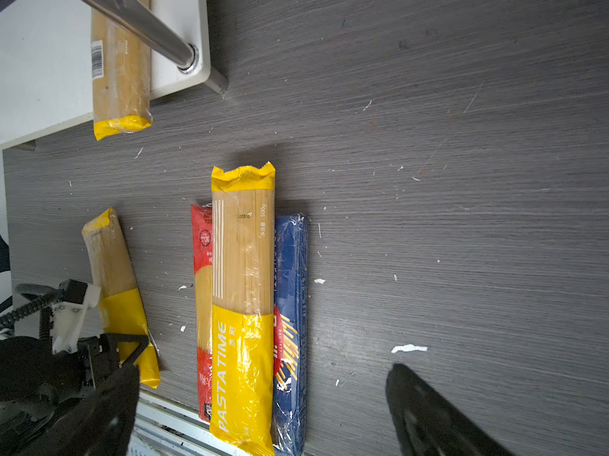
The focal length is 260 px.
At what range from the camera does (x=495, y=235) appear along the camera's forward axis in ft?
0.886

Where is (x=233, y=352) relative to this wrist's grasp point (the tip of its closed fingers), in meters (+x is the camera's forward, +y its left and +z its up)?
(0.194, 0.072, -0.084)

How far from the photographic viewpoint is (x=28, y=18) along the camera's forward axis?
0.355 meters

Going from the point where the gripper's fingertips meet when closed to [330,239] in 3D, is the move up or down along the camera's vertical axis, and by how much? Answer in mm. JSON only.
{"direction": "up", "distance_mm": 38}

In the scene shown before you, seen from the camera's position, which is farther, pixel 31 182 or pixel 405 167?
pixel 31 182

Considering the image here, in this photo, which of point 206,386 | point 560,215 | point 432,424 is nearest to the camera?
point 432,424

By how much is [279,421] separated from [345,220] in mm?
236

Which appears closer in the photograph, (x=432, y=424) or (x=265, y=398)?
(x=432, y=424)

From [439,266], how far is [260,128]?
0.256 meters

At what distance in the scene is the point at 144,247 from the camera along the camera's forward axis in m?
0.399

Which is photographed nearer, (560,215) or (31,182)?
(560,215)

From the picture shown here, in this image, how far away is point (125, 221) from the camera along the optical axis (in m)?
0.410

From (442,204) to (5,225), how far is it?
2.939 feet

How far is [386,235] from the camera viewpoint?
0.296 metres

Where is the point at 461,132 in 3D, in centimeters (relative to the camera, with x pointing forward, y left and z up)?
(27.3, -15.0, 8.7)

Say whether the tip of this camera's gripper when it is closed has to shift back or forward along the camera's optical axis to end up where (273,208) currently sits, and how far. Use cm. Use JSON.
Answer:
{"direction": "forward", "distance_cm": 19.1}

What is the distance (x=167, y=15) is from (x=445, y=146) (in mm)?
337

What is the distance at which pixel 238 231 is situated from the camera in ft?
0.928

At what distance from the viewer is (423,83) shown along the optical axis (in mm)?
279

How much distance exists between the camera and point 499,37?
0.261m

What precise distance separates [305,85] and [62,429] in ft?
1.098

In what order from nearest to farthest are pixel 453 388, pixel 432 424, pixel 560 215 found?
pixel 432 424 < pixel 560 215 < pixel 453 388

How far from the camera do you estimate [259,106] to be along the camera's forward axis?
330 millimetres

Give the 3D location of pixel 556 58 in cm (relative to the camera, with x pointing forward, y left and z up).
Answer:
(25.2, -21.2, 13.5)

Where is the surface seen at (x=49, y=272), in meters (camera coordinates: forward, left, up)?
(0.481, 0.552, -0.089)

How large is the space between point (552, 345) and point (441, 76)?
0.255 metres

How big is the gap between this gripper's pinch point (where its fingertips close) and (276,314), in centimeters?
21.2
